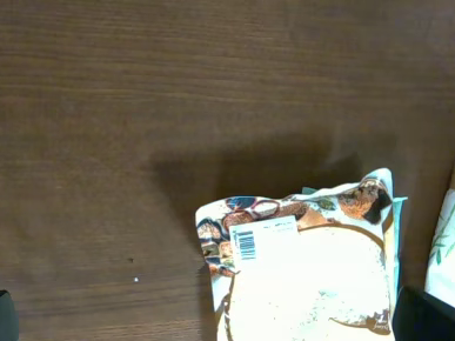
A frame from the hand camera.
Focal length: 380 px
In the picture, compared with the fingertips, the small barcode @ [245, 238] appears higher.
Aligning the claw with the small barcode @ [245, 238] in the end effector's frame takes 2.8 cm right and 9.1 cm down.
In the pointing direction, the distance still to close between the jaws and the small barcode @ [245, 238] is 16.0 cm.
